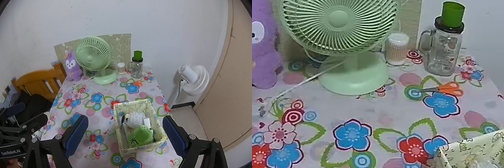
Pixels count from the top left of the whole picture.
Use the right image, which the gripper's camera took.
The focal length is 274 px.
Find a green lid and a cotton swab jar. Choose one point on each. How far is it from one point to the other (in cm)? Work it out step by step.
Green lid: pixel (453, 15), depth ≈ 58.0 cm
Cotton swab jar: pixel (397, 50), depth ≈ 68.5 cm
Difference across the image ≈ 13.6 cm
Depth difference = 68.5 - 58.0 = 10.5 cm
Distance = √(difference across the image² + depth difference²) = √(13.6² + 10.5²) = 17.2 cm
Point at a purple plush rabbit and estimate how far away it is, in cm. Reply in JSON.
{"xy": [252, 43], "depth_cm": 55.5}
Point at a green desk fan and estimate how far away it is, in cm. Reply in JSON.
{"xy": [341, 16], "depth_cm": 43.8}
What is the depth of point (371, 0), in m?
0.424
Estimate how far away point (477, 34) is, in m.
0.803
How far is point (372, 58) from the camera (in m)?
0.691
